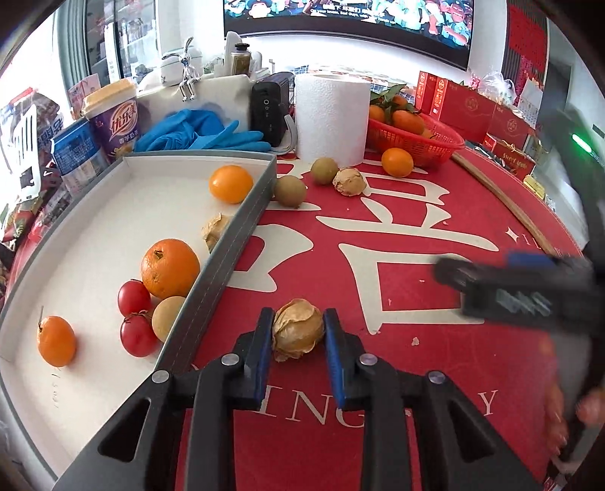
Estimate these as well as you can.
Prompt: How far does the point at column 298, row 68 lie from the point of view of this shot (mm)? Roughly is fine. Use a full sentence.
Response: The scene depth at the point at column 298, row 68 is 1232 millimeters.

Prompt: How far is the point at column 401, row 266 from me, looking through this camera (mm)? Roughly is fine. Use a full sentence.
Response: The scene depth at the point at column 401, row 266 is 155 millimeters.

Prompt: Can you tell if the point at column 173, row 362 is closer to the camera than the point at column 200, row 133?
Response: Yes.

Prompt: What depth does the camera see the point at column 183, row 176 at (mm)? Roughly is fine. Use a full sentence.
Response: The point at column 183, row 176 appears at a camera distance of 215 millimeters.

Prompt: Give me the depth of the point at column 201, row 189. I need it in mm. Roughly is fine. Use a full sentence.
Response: As far as I can tell, the point at column 201, row 189 is 204 millimeters from the camera.

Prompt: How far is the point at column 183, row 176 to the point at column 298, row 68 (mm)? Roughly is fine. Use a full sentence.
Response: In the real scene, the point at column 183, row 176 and the point at column 298, row 68 are separated by 1611 millimeters, point to point.

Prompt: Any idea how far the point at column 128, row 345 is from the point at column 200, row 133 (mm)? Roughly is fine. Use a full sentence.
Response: In the real scene, the point at column 128, row 345 and the point at column 200, row 133 are separated by 240 millimeters, point to point.

